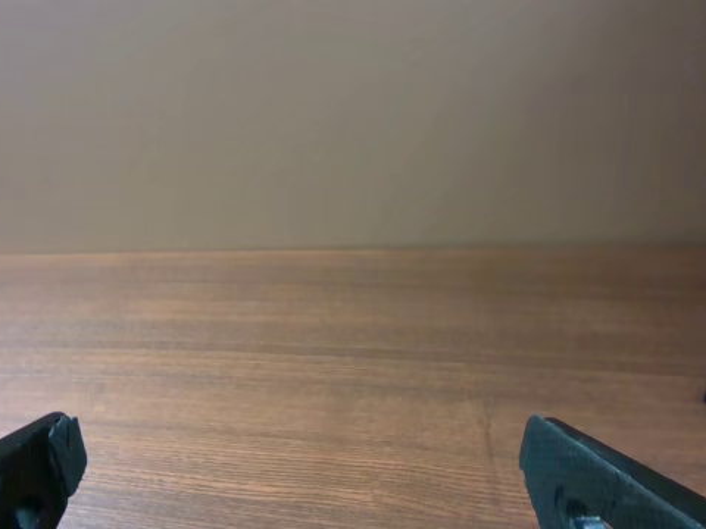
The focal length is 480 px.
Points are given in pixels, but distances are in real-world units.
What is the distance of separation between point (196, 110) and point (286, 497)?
448 mm

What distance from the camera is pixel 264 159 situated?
0.58 metres

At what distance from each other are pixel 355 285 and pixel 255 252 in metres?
0.17

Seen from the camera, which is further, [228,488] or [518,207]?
[518,207]

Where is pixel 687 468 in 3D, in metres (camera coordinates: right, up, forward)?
(0.206, -0.126, 0.317)

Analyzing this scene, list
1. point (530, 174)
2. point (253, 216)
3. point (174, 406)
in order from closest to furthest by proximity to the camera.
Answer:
point (174, 406) → point (530, 174) → point (253, 216)

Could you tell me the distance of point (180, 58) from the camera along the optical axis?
1.743 ft

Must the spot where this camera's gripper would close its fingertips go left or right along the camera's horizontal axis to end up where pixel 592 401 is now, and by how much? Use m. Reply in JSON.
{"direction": "right", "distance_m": 0.185}

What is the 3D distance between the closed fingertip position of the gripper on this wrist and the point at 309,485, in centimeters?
23.5

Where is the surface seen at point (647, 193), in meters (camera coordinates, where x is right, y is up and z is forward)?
(0.338, 0.082, 0.584)

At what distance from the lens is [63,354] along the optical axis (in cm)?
43.3

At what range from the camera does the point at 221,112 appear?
0.56 meters

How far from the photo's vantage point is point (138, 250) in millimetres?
651

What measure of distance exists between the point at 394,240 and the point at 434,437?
0.32m

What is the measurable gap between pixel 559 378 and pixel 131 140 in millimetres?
539

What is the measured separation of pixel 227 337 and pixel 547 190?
0.41m

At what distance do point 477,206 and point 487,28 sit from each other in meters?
0.20

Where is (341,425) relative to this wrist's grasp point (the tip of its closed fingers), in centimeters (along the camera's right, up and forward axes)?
(0.2, -8.3, 25.6)

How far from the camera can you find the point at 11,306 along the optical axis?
522 mm

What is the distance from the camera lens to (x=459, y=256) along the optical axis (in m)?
0.60

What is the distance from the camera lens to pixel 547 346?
431 mm

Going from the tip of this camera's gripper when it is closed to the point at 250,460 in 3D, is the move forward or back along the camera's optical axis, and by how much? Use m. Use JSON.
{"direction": "forward", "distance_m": 0.227}

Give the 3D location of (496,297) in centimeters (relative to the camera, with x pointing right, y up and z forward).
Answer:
(14.6, -3.4, 50.8)

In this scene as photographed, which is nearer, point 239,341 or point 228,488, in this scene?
point 228,488

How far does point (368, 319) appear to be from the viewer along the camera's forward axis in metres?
0.48

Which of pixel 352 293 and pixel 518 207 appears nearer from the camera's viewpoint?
pixel 352 293

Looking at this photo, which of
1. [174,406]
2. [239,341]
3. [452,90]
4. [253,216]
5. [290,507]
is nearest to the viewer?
[290,507]
